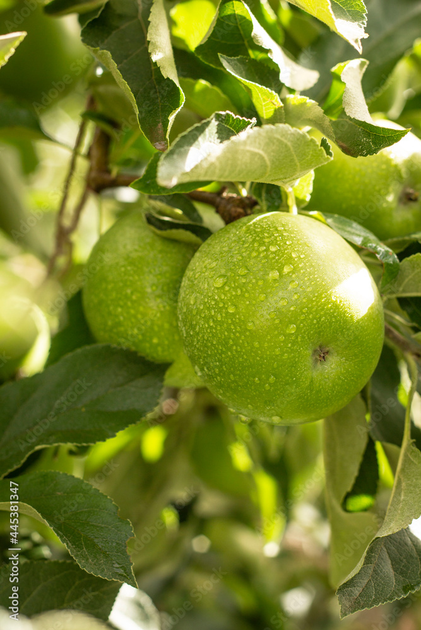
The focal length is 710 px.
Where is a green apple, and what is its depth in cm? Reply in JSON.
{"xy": [280, 318], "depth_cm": 21.6}
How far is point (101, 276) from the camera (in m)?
0.276
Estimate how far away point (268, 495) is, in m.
0.436
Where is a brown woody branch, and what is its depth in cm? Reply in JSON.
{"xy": [112, 180], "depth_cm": 31.6}
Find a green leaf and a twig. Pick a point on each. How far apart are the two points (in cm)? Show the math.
Green leaf: pixel (343, 484), depth: about 27.7 cm
Twig: pixel (63, 205), depth: about 34.5 cm
Difference across the image: about 17.2 cm
Depth difference = 34.5 - 27.7 = 6.8 cm
Total distance = sqrt(difference across the image^2 + depth difference^2) = sqrt(17.2^2 + 6.8^2) = 18.5 cm
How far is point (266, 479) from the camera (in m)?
0.438
